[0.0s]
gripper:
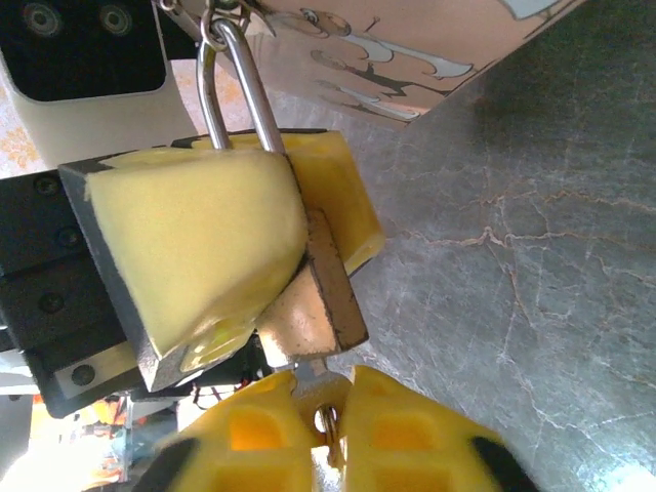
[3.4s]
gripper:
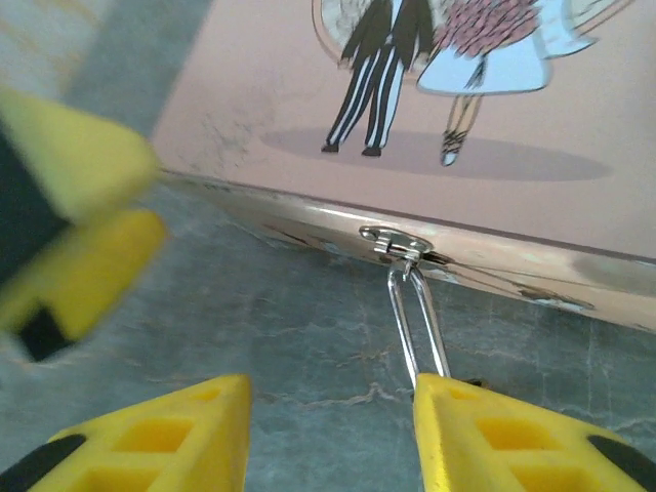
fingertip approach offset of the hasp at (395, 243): 0.04 m
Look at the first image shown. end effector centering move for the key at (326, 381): 0.00 m to the left / 0.01 m up
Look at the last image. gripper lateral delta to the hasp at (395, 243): 0.02 m to the right
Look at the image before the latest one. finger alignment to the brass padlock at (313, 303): 0.00 m to the left / 0.03 m up
